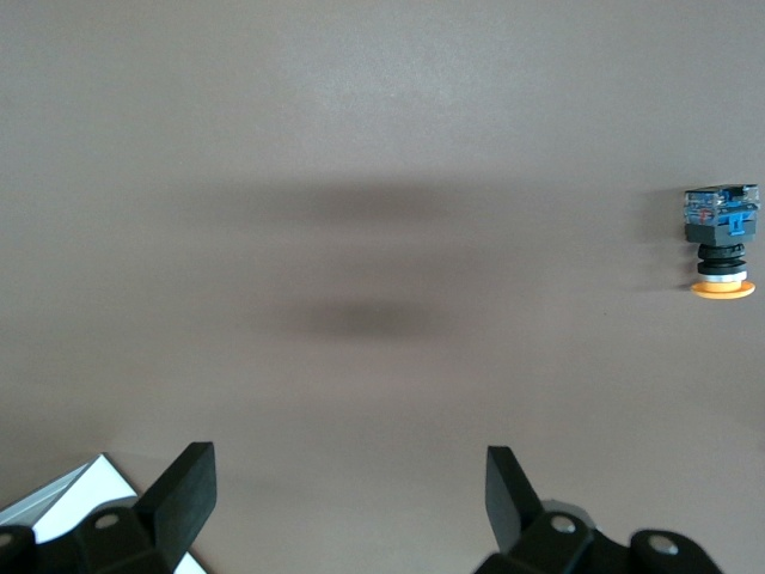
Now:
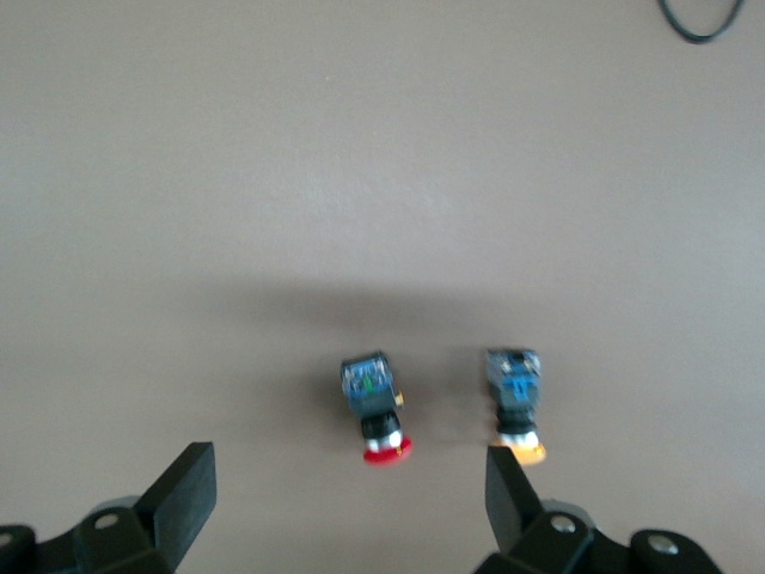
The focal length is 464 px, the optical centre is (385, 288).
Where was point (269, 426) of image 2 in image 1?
[462, 288]
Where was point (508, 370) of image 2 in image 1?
[723, 206]
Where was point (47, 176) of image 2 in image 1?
[217, 50]
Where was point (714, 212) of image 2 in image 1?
out of view
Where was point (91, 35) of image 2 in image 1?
out of view
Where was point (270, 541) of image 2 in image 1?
[467, 393]
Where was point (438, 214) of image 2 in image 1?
[639, 43]
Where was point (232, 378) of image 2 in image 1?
[424, 245]
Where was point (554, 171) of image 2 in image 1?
out of view
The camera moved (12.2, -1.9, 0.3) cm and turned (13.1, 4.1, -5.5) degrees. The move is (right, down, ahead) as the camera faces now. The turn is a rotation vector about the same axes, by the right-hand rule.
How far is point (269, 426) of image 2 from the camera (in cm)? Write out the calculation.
Same point in image 1: (462, 288)
Lens distortion: small
Corrected for the turn = (462, 288) rotated by (-13.1, -4.1, 5.5) degrees = (424, 401)
Disparity in x = 424 - 269 = 155 px
Pixels from centre = 424 - 385 = 39 px
Depth = (focal length * move right - pixels from centre * move ahead) / disparity = (464 * 12.2 - 39 * 0.3) / 155 = (5660.8 - 11.7) / 155 = 5649.1 / 155 = 36.4 cm
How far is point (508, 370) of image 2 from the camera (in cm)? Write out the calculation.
Same point in image 1: (723, 206)
Lens distortion: small
Corrected for the turn = (723, 206) rotated by (-13.1, -4.1, 5.5) degrees = (674, 344)
Disparity in x = 674 - 508 = 166 px
Pixels from centre = 674 - 385 = 289 px
Depth = (focal length * move right - pixels from centre * move ahead) / disparity = (464 * 12.2 - 289 * 0.3) / 166 = (5660.8 - 86.7) / 166 = 5574.1 / 166 = 33.6 cm
